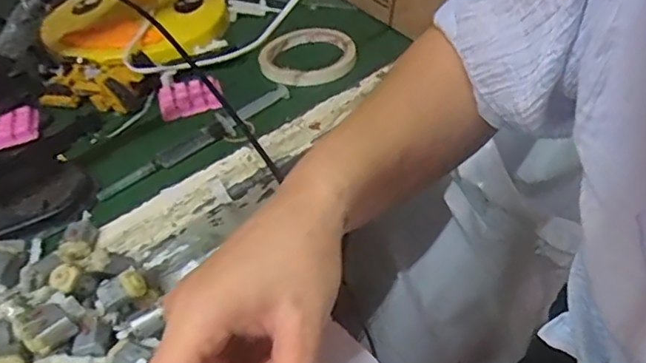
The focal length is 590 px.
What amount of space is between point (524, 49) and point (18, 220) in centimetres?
40.5

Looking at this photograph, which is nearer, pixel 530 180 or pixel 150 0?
pixel 150 0

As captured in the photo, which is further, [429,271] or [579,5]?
[429,271]

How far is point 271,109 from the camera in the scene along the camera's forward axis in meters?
0.602

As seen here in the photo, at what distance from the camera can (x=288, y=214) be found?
298 mm

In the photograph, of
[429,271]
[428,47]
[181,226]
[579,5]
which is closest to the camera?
[579,5]

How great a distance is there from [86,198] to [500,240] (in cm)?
49.3

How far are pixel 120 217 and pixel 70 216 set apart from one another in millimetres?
48

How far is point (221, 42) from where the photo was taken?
2.287 ft

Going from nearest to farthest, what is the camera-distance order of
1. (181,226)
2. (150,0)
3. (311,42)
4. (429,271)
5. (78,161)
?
(181,226), (78,161), (311,42), (150,0), (429,271)

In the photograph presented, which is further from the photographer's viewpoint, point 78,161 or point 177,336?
point 78,161

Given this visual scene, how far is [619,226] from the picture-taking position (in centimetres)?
26.2

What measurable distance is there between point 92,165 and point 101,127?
0.054 metres

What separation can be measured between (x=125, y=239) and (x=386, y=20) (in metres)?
0.375

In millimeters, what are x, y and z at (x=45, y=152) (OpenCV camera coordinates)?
(-241, -22, 588)

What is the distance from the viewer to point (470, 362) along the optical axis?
978 mm

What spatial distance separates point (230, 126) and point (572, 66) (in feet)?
1.167

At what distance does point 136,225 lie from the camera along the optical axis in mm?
492

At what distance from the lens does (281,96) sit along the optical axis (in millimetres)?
610

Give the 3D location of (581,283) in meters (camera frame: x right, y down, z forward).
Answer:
(0.199, 0.078, 0.420)

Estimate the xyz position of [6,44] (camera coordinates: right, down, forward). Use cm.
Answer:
(-20.4, -8.8, 45.0)

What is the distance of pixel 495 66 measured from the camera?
0.349 metres

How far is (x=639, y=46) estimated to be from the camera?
0.234 metres
